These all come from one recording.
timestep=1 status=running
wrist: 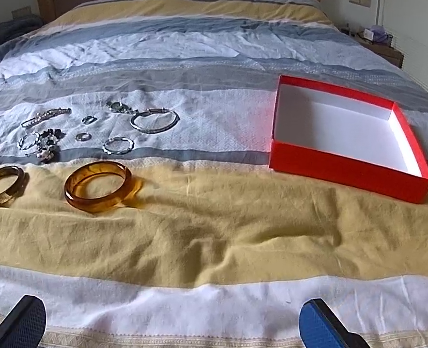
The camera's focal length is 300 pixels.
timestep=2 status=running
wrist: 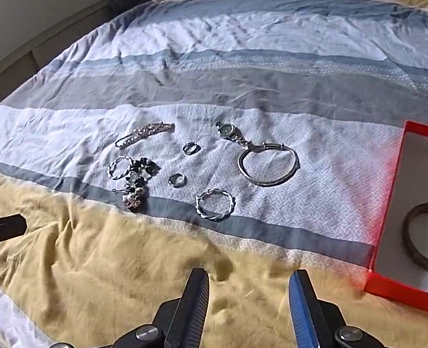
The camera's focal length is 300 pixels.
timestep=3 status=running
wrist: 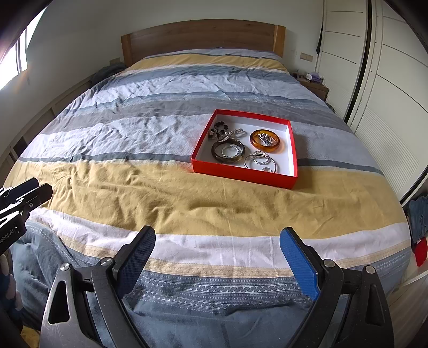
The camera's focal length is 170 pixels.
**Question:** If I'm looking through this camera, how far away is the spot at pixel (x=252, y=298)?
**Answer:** 15.9 centimetres.

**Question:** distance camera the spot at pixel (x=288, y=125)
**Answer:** 39.6 centimetres.

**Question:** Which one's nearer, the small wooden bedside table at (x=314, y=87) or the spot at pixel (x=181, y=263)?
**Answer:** The spot at pixel (x=181, y=263).

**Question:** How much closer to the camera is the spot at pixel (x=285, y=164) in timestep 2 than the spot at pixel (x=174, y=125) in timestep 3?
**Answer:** 10.5 centimetres.

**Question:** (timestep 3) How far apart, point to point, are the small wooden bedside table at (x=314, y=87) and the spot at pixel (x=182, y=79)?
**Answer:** 137.7 centimetres.

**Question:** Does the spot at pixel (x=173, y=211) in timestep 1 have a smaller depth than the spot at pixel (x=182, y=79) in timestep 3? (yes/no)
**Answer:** Yes.

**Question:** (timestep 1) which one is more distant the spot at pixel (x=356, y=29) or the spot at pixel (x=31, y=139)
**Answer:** The spot at pixel (x=356, y=29).

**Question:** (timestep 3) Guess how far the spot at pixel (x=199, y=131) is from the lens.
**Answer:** 41.5 centimetres.

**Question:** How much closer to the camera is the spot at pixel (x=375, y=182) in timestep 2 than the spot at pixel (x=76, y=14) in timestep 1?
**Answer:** 103.6 centimetres.

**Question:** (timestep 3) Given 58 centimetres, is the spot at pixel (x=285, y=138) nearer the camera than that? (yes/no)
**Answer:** Yes.

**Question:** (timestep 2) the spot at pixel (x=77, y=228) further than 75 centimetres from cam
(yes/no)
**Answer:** No.

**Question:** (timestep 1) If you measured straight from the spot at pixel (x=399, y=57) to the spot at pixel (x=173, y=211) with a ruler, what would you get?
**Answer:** 193.1 centimetres.

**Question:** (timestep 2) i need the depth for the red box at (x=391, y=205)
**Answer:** 25.6 centimetres.

